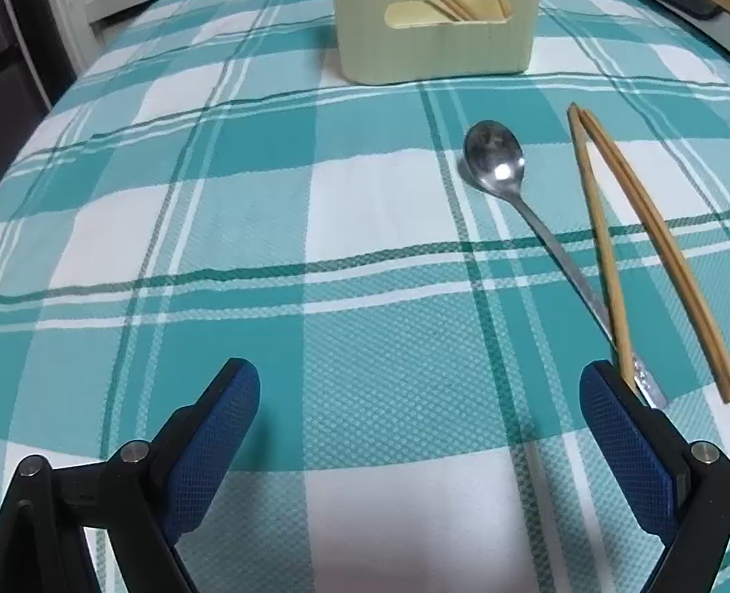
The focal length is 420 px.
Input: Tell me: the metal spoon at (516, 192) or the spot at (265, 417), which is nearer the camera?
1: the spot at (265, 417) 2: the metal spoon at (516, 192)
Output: 1
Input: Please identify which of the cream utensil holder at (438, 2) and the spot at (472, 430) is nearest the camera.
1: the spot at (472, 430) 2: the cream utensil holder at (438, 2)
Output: 1
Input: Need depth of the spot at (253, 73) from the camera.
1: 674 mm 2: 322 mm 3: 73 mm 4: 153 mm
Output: 2
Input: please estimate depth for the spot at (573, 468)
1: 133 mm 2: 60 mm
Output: 1
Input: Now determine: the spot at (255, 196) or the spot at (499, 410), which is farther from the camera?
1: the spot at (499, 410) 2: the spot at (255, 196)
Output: 2
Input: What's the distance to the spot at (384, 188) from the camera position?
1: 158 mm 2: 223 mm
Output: 2
